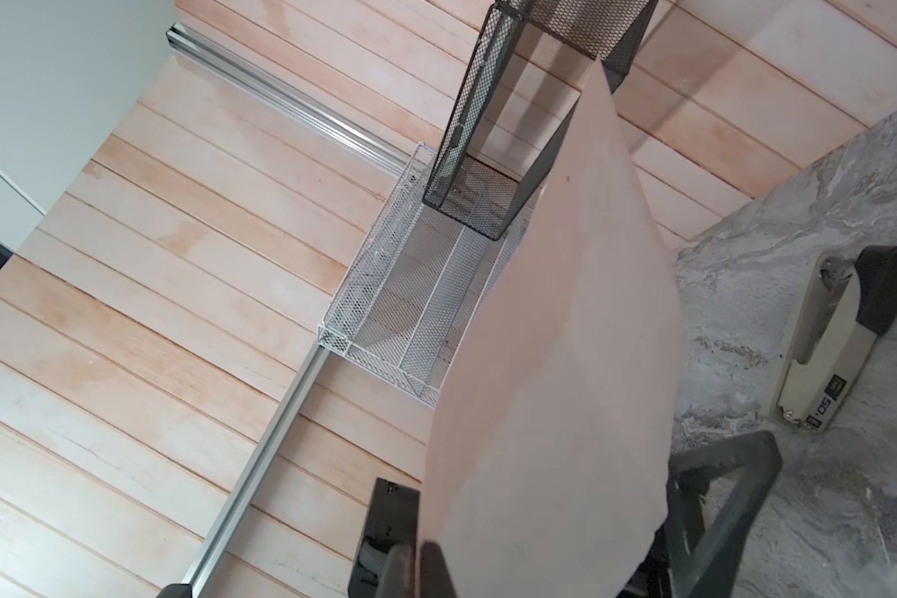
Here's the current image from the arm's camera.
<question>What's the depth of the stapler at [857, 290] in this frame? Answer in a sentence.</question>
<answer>The stapler at [857, 290] sits 36.1 cm from the camera.</answer>
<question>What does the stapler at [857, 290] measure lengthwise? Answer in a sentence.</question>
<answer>Measured end to end, the stapler at [857, 290] is approximately 14.4 cm.</answer>
